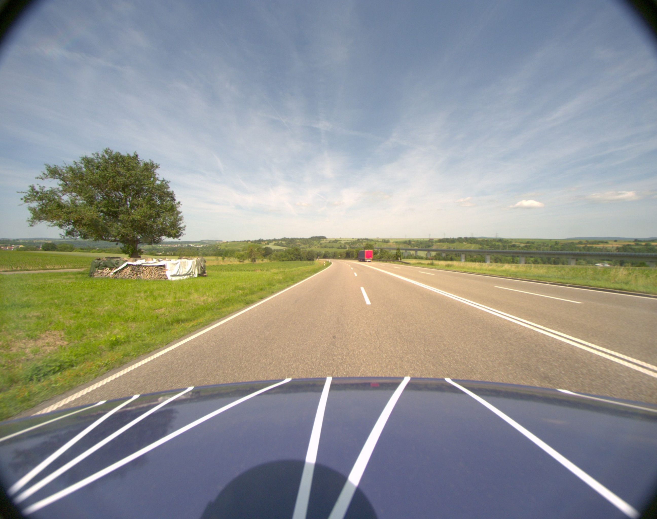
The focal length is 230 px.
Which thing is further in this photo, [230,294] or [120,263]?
[120,263]

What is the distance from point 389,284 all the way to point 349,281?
3.29 metres

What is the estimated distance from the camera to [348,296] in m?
9.86

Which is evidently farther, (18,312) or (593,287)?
(593,287)

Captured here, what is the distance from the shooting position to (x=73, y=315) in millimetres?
6945

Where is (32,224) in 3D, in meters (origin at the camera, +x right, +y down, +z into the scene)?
(-26.28, -3.33, 20.37)

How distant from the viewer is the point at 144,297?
10643 millimetres

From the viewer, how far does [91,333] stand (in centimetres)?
566

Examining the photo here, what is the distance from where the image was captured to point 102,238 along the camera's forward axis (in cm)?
2186

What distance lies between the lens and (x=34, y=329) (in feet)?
18.7

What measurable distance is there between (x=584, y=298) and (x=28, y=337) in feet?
54.8

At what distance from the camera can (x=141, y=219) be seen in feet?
66.0

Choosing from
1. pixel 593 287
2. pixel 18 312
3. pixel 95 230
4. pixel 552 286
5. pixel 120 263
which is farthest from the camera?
pixel 95 230

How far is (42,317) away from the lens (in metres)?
6.92

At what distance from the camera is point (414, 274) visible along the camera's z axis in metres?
21.1

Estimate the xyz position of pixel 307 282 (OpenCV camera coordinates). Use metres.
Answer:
(-1.56, 1.43, 16.00)

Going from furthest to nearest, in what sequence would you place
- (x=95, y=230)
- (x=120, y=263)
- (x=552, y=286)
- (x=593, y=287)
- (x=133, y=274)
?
(x=95, y=230) > (x=120, y=263) > (x=133, y=274) > (x=552, y=286) > (x=593, y=287)

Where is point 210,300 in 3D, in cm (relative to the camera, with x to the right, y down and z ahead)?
(-521, 166, 1005)

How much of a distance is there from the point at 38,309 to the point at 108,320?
4157 mm

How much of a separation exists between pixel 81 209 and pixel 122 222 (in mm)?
3433

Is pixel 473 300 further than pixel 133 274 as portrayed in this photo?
No

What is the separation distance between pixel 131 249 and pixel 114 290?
1203cm

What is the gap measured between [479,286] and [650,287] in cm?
609
